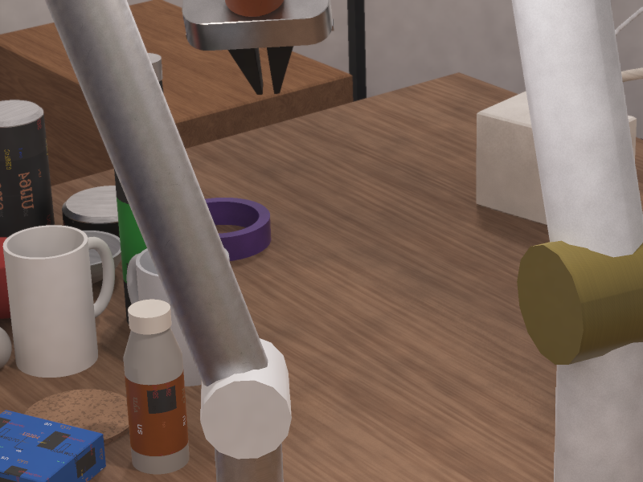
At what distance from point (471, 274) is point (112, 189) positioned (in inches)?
14.19

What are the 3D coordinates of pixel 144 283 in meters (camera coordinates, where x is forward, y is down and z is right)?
(1.407, 0.033, -0.138)

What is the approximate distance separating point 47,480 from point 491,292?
0.480 m

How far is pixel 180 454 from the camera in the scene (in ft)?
4.294

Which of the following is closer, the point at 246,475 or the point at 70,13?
the point at 70,13

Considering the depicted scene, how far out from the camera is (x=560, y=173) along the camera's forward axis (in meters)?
1.076

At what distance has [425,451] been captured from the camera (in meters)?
1.325

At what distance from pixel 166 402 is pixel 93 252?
1.267 feet

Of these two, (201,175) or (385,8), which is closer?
(201,175)

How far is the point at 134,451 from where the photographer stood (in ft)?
4.294

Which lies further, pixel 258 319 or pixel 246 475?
pixel 258 319

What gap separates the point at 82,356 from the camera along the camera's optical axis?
1453mm

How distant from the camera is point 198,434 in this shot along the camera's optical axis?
4.456 feet

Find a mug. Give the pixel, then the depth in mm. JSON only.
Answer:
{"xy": [55, 298], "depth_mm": 1421}

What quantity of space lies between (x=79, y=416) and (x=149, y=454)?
102 mm

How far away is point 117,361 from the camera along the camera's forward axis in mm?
1471

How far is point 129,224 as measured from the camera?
4.866 feet

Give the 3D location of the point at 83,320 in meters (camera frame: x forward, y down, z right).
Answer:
(1.444, 0.064, -0.190)
